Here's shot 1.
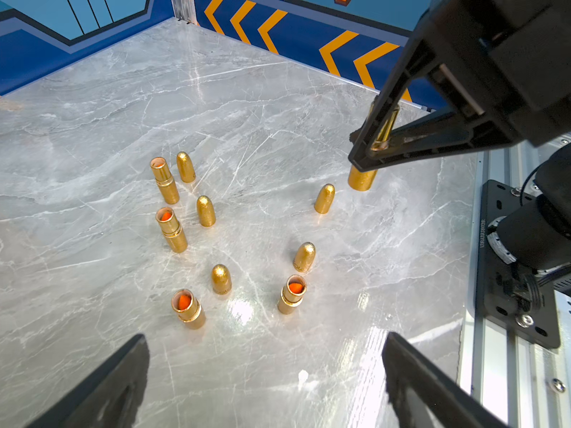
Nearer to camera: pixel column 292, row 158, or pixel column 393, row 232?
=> pixel column 393, row 232
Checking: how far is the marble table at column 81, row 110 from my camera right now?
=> 0.356 meters
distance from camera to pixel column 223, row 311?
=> 0.232 meters
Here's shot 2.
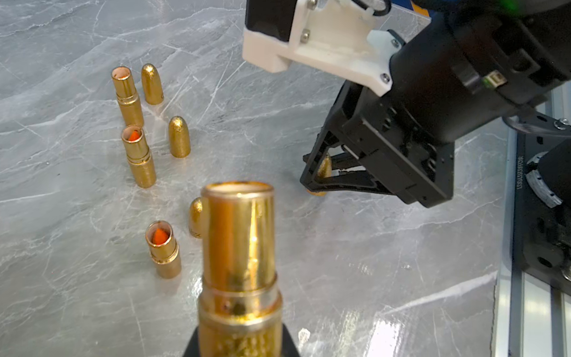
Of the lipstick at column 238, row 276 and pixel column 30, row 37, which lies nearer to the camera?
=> the lipstick at column 238, row 276
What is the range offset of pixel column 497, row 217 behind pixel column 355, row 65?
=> 0.133 meters
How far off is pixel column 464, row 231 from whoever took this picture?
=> 0.299 meters
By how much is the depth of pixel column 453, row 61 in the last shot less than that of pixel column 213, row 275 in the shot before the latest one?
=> 0.053 meters
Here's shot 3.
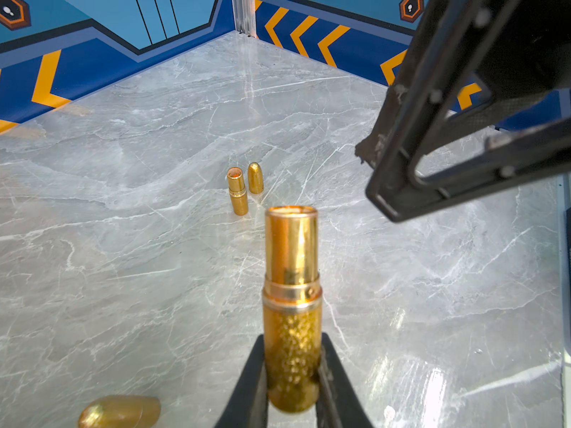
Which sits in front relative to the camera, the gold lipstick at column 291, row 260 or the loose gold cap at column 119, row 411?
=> the gold lipstick
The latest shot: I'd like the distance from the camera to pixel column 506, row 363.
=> 0.211 meters
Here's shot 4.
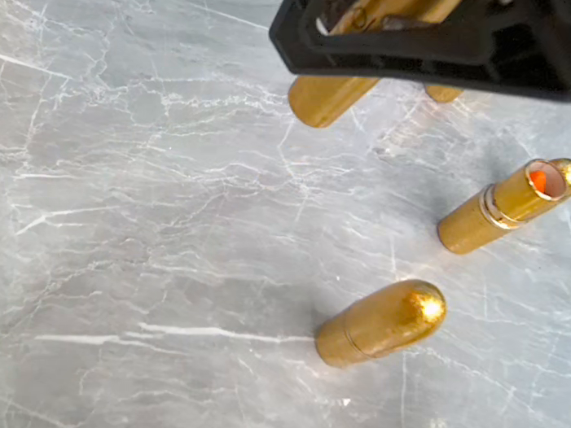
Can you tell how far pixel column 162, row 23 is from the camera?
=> 0.272 meters
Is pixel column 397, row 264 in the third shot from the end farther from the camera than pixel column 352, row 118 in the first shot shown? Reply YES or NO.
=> NO
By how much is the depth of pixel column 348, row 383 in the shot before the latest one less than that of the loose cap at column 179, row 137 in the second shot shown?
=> 0.194 meters
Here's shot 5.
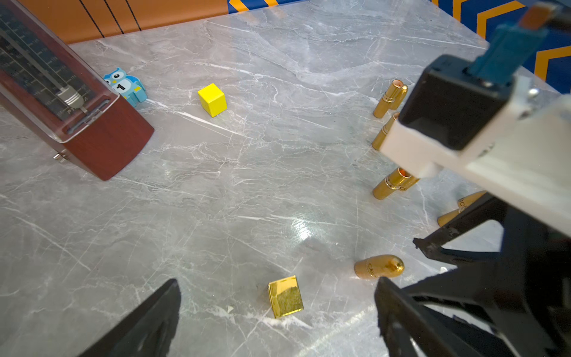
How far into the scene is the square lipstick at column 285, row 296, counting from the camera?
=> 0.151 meters
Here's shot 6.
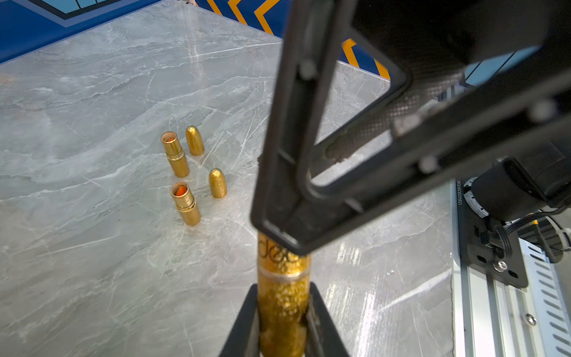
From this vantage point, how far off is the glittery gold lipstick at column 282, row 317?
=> 0.072 meters
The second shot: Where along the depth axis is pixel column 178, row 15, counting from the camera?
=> 0.385 meters
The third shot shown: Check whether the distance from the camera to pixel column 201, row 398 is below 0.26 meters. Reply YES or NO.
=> YES
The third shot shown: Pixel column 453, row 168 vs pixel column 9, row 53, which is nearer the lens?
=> pixel column 453, row 168
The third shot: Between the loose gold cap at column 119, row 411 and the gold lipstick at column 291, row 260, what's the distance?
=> 0.155 meters
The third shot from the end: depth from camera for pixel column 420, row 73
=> 0.141 meters
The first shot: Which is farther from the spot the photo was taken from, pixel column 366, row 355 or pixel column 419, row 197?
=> pixel column 419, row 197
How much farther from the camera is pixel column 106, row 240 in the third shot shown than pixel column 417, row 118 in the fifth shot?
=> 0.171 meters
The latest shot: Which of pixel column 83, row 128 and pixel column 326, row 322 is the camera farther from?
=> pixel column 83, row 128
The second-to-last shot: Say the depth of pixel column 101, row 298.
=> 0.204 meters
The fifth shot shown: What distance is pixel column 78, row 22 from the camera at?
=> 0.389 meters
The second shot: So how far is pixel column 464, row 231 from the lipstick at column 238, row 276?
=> 0.288 meters
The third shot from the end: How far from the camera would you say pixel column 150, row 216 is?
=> 0.235 meters
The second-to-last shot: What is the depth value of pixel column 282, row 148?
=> 0.300 meters
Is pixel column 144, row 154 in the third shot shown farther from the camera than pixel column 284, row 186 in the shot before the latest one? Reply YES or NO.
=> YES
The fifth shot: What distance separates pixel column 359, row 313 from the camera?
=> 0.212 meters
